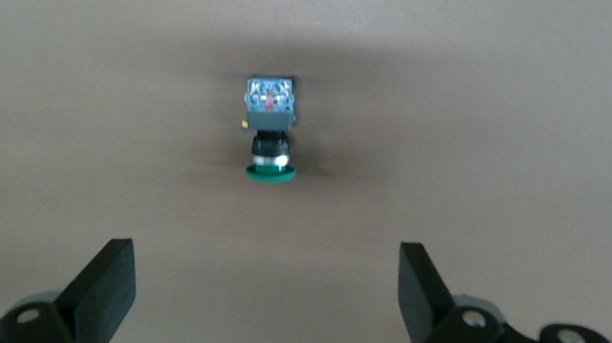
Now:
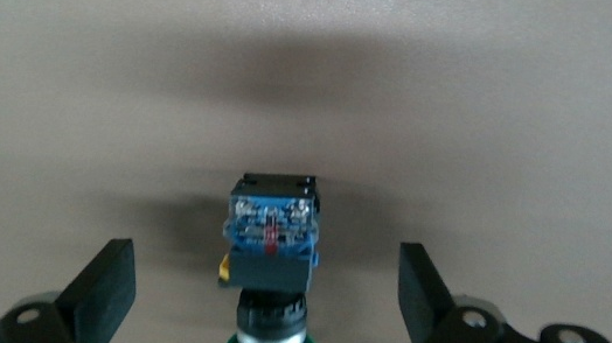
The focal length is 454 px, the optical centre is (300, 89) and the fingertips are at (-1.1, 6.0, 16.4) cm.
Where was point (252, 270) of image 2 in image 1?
[260, 119]
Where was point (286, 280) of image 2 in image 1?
[278, 124]
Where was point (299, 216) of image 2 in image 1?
[284, 89]
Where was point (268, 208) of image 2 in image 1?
[268, 85]
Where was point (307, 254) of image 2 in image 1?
[288, 110]
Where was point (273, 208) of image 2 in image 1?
[271, 85]
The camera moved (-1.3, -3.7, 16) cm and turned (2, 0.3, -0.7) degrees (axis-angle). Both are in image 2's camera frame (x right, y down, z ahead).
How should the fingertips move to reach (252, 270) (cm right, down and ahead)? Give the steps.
Same point in image 1: (260, 119)
Lens distortion: small
With the camera's turn undone = (260, 119) rotated by (-2, -0.3, 0.7) degrees = (257, 134)
Disparity in y = 134 - 270 = -136 px
Pixels from centre = 134 - 89 = 45 px
Depth = (focal length * move down - pixels from centre * move ahead) / disparity = (454 * (-3.7) - 45 * 16) / (-136) = (-1679.8 - 720) / (-136) = -2399.8 / (-136) = 17.6 cm
Right of the camera = (x - centre x) * depth / focal length = (252 - 300) * 17.6 / 454 = -1.9 cm
Down from the camera = (y - centre y) * depth / focal length = (270 - 89) * 17.6 / 454 = 7.0 cm
Offset = (right, down, depth) - fingertips = (-1.9, 7.0, 17.6) - (-1.1, 6.0, 16.4) = (-0.8, 1.0, 1.2) cm
Is that point where the fingertips would close? maybe
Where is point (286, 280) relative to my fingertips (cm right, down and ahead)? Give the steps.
Same point in image 1: (278, 124)
Lens distortion: small
With the camera's turn undone = (278, 124) rotated by (-2, -0.3, 0.7) degrees = (275, 140)
Disparity in y = 140 - 280 = -140 px
Pixels from centre = 140 - 89 = 51 px
Depth = (focal length * move down - pixels from centre * move ahead) / disparity = (454 * (-3.7) - 51 * 16) / (-140) = (-1679.8 - 816) / (-140) = -2495.8 / (-140) = 17.8 cm
Right of the camera = (x - centre x) * depth / focal length = (286 - 300) * 17.8 / 454 = -0.5 cm
Down from the camera = (y - centre y) * depth / focal length = (280 - 89) * 17.8 / 454 = 7.5 cm
Offset = (right, down, depth) - fingertips = (-0.5, 7.5, 17.8) - (-1.1, 6.0, 16.4) = (0.6, 1.5, 1.4) cm
Is that point where the fingertips would close? no
